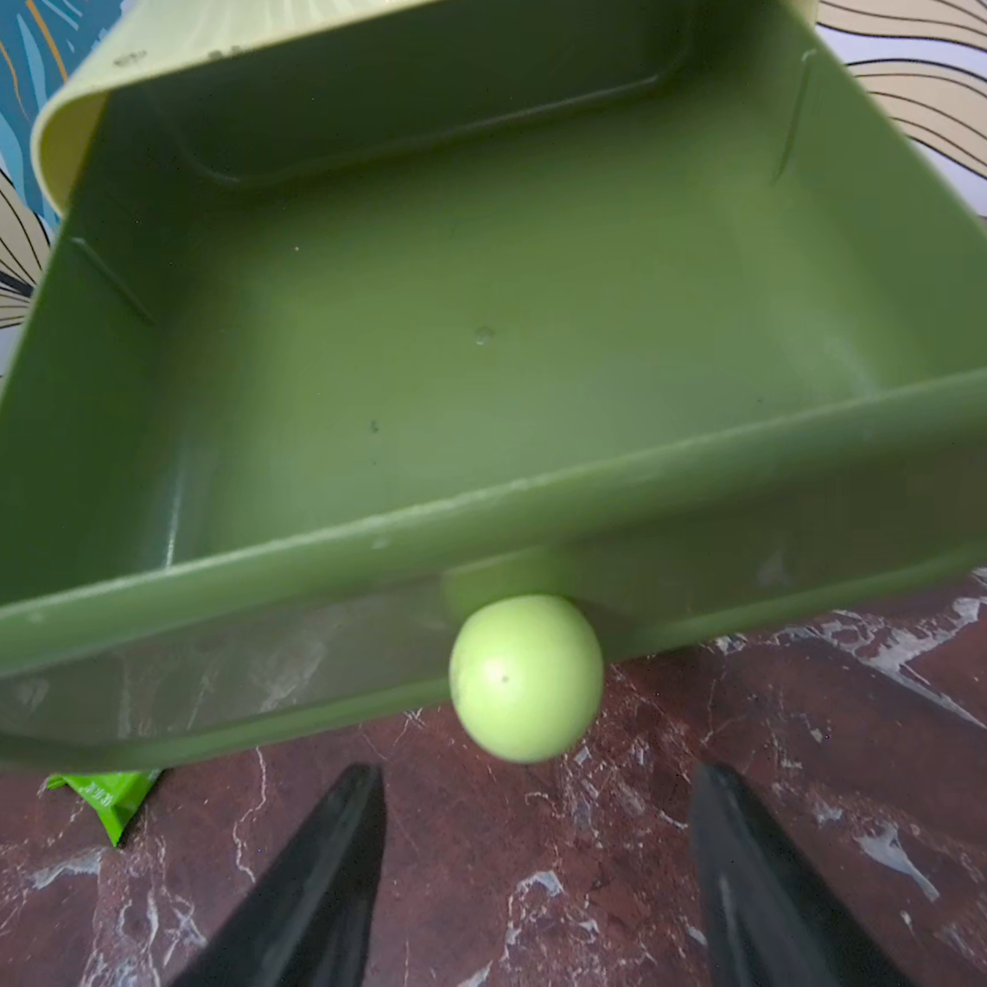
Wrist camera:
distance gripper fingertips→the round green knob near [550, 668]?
0.027 metres
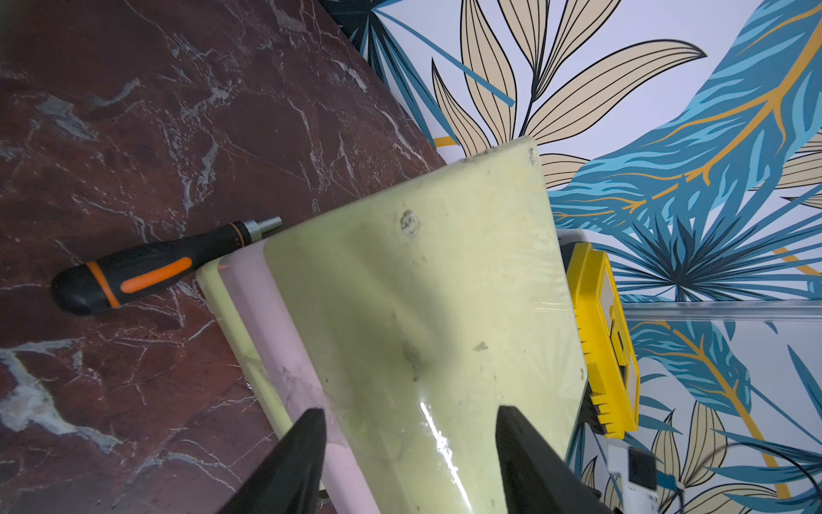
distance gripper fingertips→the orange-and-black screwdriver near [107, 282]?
0.219 metres
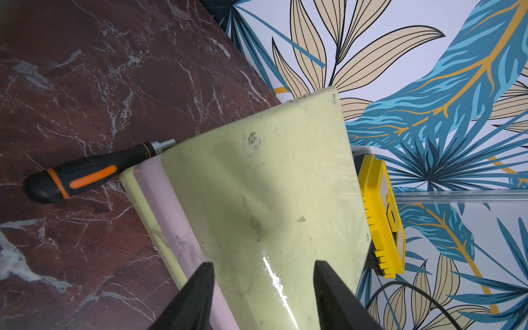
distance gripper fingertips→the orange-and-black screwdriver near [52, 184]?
0.225 metres
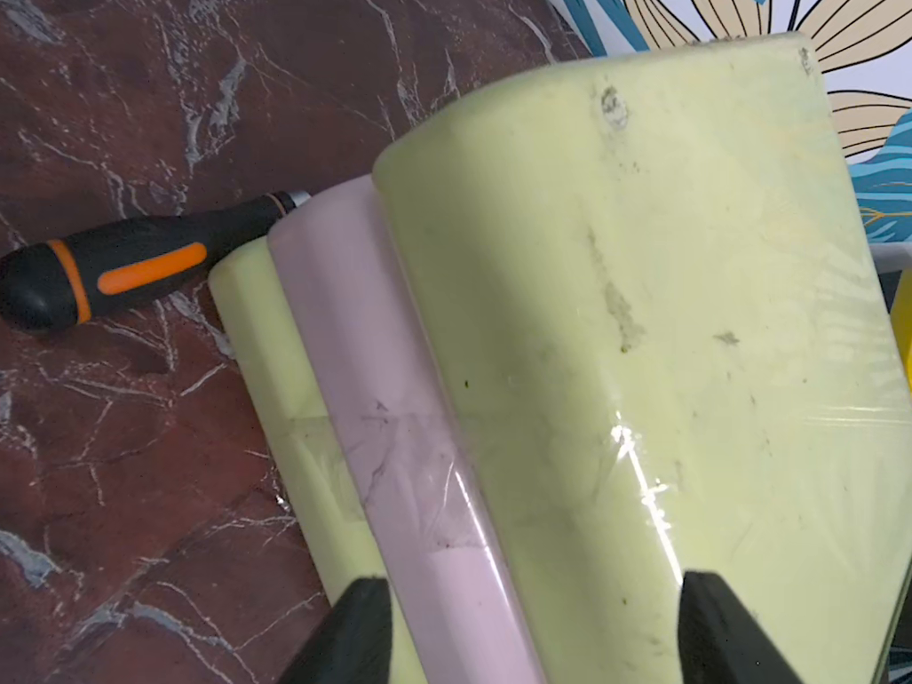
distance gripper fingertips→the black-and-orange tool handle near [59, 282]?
0.222 metres
